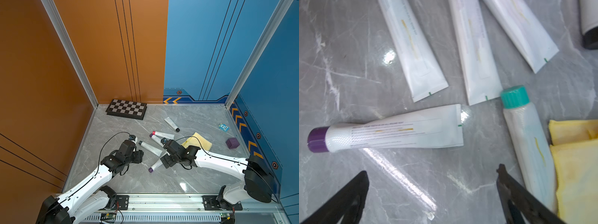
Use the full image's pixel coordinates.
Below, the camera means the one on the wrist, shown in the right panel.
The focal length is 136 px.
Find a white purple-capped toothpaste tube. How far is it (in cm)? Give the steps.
Pixel: (390, 131)
Edges: (307, 138), (461, 124)
Apparent size = √((461 − 307)² + (138 − 124)²) = 155 px
Physical size ≈ 17.9 cm
Distance from the camera = focal length × physical size ÷ apparent size = 136 × 17.9 ÷ 155 = 15.7 cm
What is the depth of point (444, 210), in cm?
17.1
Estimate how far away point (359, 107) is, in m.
0.178
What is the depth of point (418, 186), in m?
0.173
